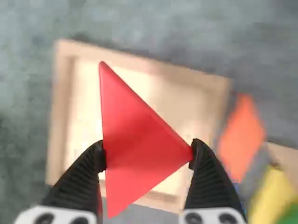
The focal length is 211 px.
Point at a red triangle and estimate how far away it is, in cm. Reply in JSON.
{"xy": [128, 126], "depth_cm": 10.7}
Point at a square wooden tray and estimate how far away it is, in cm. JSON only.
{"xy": [59, 121], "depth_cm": 17.0}
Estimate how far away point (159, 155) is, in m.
0.116
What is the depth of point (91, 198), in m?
0.082
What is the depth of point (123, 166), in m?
0.119
